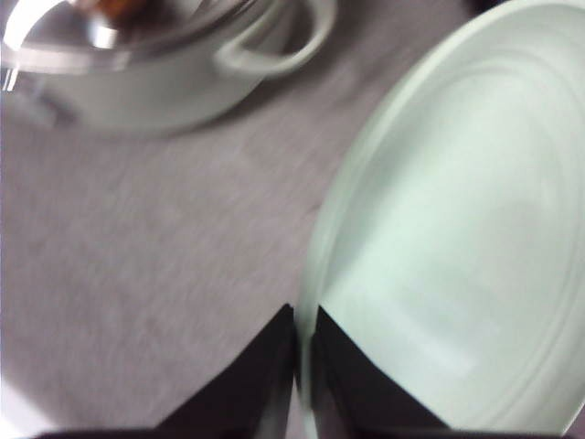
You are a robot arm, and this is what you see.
Out of the surface at (386, 240) and the surface at (403, 57), closest to the camera is the surface at (386, 240).
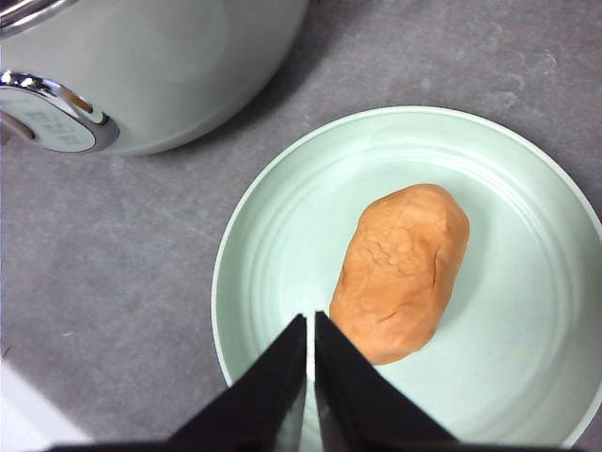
Out of the surface at (220, 23) and the surface at (255, 72), closest to the camera is the surface at (220, 23).
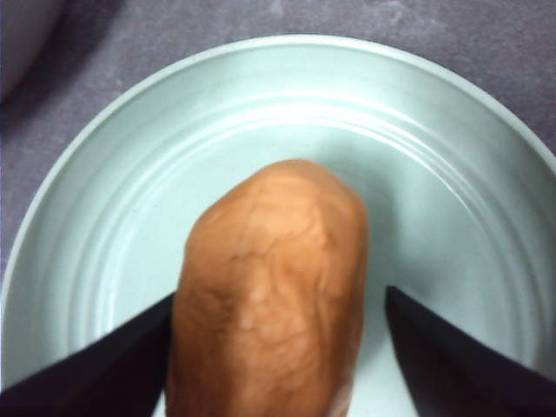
Out of the surface at (502, 186) and the surface at (180, 168), closest to the camera is the surface at (502, 186).
